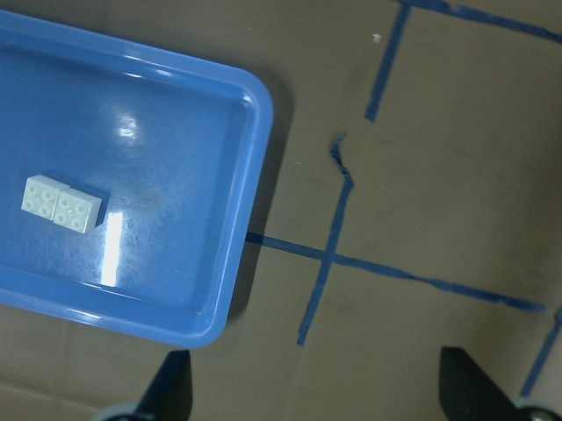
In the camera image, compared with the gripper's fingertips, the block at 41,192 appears higher.
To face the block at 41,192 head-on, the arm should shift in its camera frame up.
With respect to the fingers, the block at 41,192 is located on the left.
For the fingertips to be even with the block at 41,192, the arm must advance 9.1 in.
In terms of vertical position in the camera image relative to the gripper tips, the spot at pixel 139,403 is further down.
